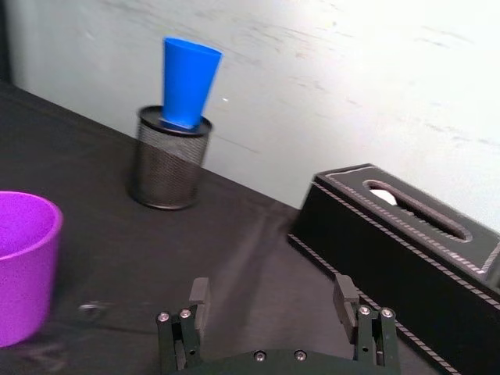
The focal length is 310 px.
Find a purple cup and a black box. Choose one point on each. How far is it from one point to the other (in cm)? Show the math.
Purple cup: pixel (23, 262), depth ≈ 15.3 cm
Black box: pixel (398, 234), depth ≈ 27.0 cm
Gap across the image ≈ 24.5 cm
Depth gap = 27.0 − 15.3 = 11.7 cm
Total distance = √(gap across the image² + depth gap²) = √(24.5² + 11.7²) = 27.2 cm
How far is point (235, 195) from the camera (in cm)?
42.9
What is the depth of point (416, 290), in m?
0.265
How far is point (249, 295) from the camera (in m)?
0.280
